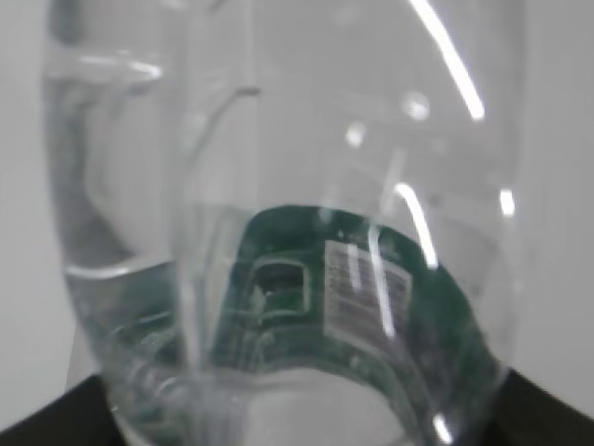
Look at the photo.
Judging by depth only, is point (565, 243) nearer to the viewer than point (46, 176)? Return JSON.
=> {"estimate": true}
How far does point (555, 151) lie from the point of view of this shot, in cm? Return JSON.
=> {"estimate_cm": 29.6}
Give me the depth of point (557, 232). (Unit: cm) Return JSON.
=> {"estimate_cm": 29.3}
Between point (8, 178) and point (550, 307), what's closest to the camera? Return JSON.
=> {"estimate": "point (550, 307)"}
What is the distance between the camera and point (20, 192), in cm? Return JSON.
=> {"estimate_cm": 35.9}
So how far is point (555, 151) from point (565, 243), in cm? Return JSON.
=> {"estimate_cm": 5.4}
